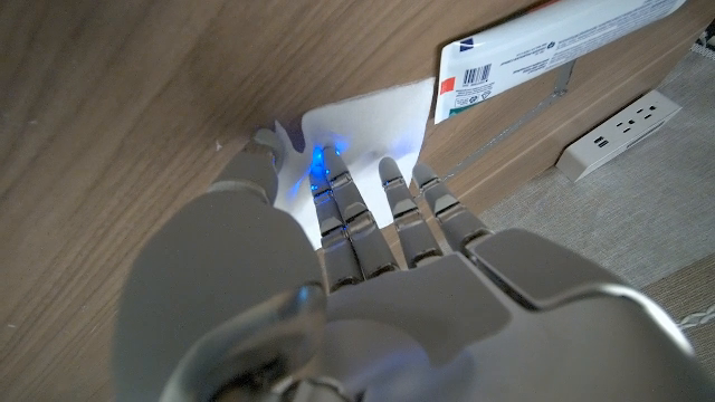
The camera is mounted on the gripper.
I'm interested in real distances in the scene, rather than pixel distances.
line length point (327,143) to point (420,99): 58 mm
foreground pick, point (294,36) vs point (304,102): point (294,36)
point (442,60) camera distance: 128 mm
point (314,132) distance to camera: 126 mm
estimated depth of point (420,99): 141 mm
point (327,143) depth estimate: 134 mm
